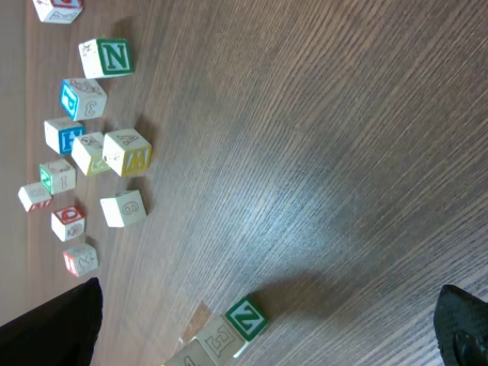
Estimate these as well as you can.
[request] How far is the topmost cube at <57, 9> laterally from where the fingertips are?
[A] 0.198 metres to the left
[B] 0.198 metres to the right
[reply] A
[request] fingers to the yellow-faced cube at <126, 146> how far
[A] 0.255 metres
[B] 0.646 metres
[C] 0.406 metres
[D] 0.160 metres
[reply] A
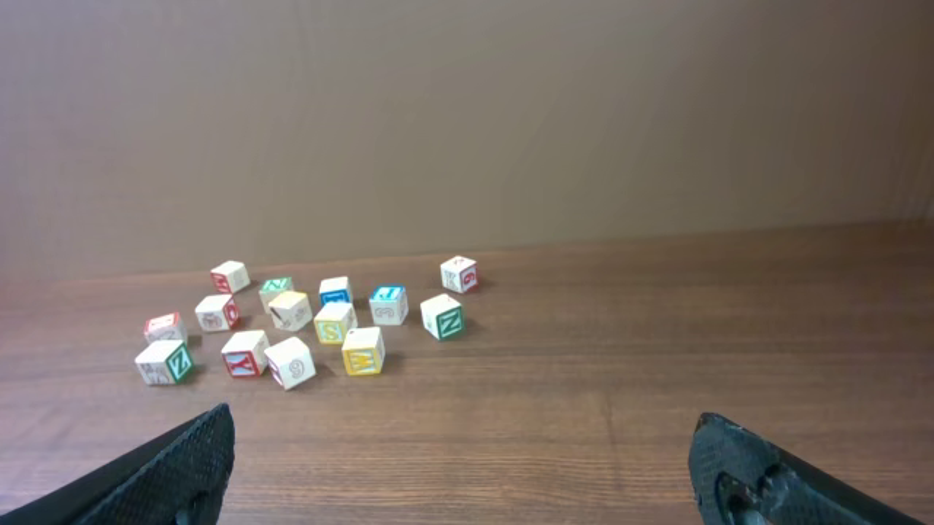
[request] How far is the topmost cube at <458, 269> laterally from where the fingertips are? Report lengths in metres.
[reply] 0.007 metres to the left.
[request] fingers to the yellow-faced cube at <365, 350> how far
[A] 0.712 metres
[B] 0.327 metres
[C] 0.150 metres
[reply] B
